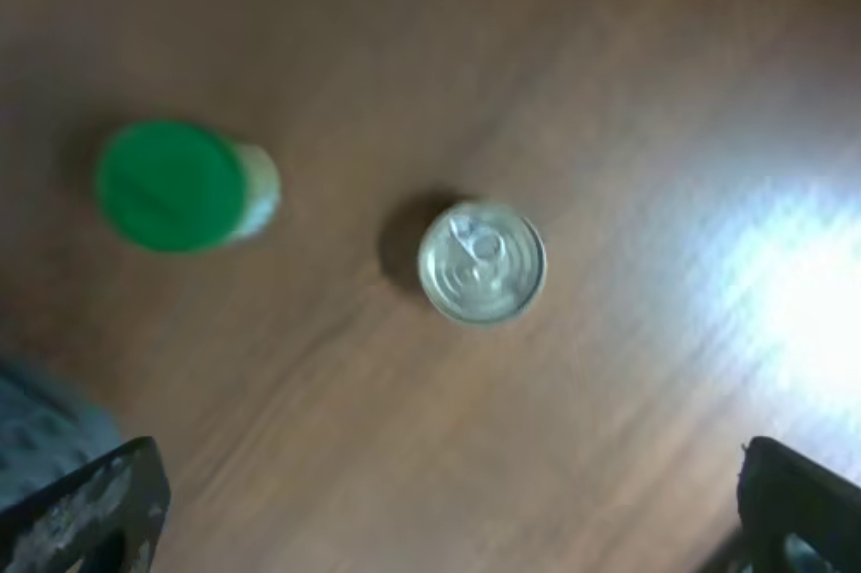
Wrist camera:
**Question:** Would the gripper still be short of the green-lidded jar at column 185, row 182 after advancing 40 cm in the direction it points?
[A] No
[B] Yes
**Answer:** [A]

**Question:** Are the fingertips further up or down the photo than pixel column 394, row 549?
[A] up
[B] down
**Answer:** [A]

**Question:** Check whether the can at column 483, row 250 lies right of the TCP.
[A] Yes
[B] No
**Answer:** [A]

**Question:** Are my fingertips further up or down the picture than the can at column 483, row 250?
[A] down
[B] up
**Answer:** [A]

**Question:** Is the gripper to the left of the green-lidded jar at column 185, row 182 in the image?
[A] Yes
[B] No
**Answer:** [B]

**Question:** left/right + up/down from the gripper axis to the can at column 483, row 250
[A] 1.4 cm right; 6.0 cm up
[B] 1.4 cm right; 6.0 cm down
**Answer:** [B]

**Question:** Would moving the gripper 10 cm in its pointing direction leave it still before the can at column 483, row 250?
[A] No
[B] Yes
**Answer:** [B]

